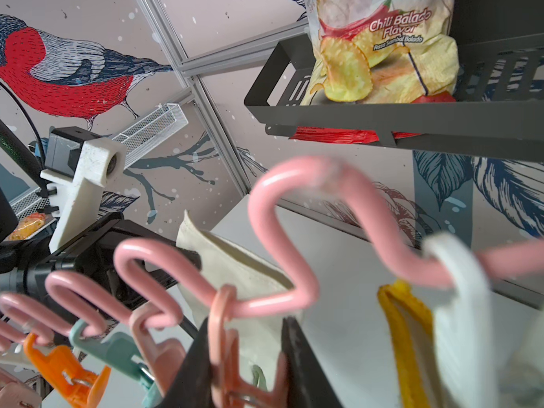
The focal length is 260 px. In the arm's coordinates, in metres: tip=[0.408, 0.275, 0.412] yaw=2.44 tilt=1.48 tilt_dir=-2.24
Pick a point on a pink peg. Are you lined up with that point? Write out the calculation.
Pink peg: at (232, 368)
Spot straight below the gripper: (248, 328)
Gap right in the image ≈ -0.003 m
Gap up in the image ≈ -0.015 m
Image right, in the arm's axes = (cos(yaw), sin(yaw)) = (cos(2.44), sin(2.44)) = (-0.764, 0.645)
Image up, in the arm's axes = (-sin(yaw), cos(yaw)) = (-0.645, -0.764)
Move = gap right · image right + gap up · image up = -0.003 · (-0.764, 0.645) + (-0.015) · (-0.645, -0.764) = (0.012, 0.010) m
Target = tip + move = (0.408, 0.275) + (0.012, 0.010) = (0.420, 0.285) m
Length of the move = √(0.012² + 0.010²) = 0.016 m
Lined up (within 0.02 m)? 0.016 < 0.02, so yes
